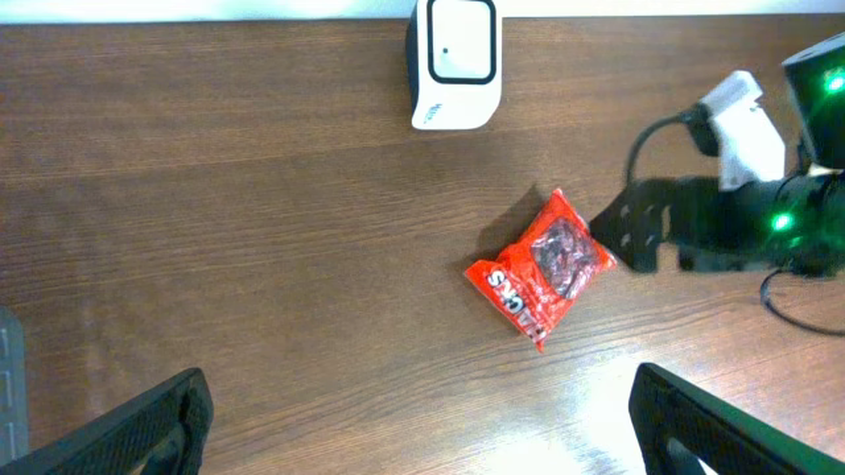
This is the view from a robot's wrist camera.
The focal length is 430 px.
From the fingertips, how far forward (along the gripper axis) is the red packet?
~32.1 cm
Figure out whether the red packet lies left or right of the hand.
Right
